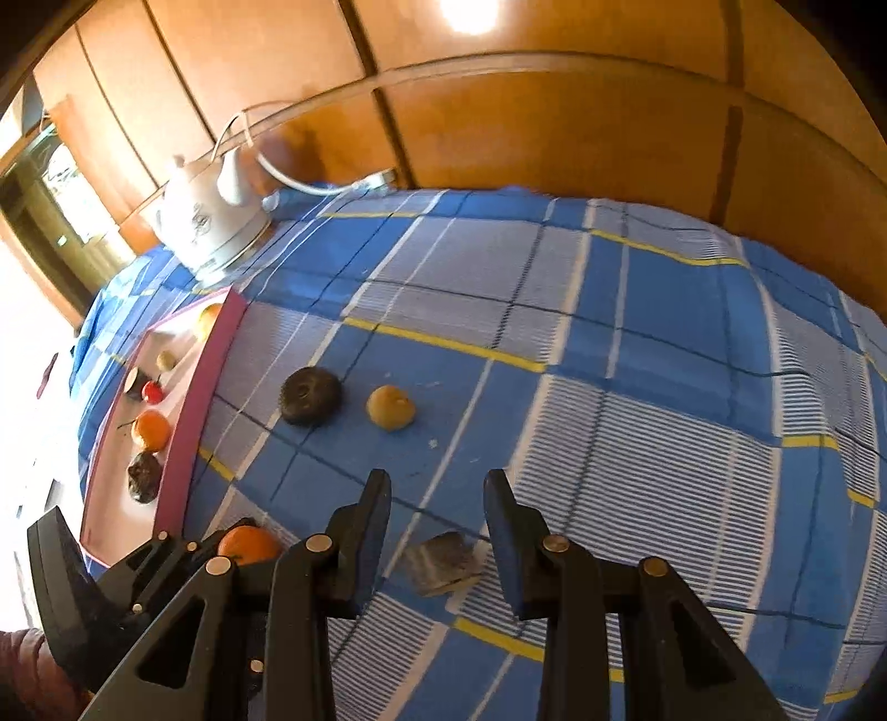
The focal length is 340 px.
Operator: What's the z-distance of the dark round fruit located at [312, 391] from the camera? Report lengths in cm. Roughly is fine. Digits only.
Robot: 22
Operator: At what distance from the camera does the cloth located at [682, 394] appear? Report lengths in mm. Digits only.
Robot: 175
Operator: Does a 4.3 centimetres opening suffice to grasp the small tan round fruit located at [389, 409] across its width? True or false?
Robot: true
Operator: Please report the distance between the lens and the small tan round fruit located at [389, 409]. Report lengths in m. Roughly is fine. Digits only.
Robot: 0.20
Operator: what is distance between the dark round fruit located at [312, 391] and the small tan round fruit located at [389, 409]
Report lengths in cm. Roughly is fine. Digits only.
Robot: 6
